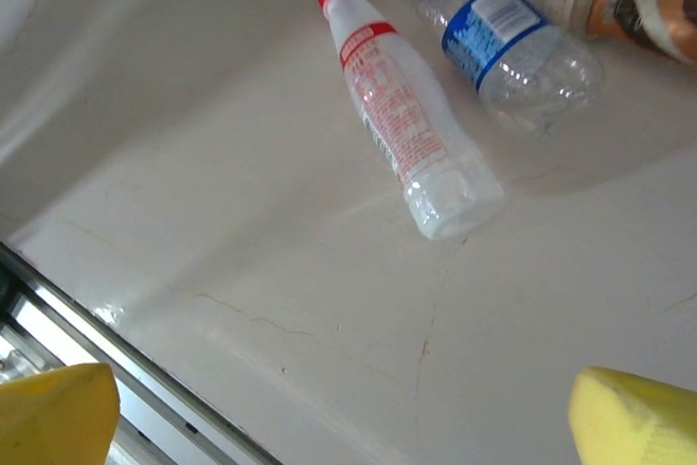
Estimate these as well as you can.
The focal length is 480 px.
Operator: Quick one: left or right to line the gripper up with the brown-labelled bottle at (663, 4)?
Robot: right
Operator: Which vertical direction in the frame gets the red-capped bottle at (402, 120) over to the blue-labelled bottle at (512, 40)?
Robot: up
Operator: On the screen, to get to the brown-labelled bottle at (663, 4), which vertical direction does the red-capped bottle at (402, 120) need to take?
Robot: up
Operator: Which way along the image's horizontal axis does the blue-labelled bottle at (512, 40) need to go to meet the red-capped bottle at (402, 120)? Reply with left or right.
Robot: left
